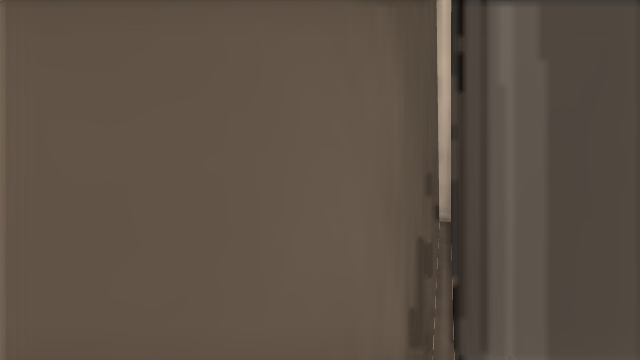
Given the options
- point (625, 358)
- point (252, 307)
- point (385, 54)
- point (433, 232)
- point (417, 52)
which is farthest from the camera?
point (433, 232)

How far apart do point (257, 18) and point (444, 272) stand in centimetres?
127.4

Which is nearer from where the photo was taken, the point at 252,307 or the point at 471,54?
the point at 252,307

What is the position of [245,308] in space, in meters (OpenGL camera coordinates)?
(-0.017, -0.029, -0.061)

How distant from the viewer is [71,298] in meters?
0.03

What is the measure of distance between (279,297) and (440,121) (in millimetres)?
1484

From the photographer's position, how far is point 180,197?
0.05 meters

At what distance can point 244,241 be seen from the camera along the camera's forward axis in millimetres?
61

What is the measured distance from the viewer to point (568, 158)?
0.04m

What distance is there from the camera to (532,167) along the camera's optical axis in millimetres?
63

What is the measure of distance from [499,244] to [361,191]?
0.213 ft

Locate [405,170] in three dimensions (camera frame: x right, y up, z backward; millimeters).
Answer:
(95, 11, -294)

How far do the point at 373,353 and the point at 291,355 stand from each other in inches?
4.38

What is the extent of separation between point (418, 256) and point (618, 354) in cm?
42.3

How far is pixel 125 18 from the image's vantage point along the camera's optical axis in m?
0.04

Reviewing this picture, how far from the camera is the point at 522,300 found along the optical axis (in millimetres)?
72

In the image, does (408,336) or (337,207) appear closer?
(337,207)

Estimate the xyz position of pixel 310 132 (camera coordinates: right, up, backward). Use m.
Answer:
(-0.003, 0.016, -0.090)

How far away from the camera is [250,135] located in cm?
6.2

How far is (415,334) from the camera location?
0.38 meters

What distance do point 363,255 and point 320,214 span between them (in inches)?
2.44

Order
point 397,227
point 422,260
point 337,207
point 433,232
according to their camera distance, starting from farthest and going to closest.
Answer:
1. point 433,232
2. point 422,260
3. point 397,227
4. point 337,207

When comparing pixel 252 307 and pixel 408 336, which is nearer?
pixel 252 307
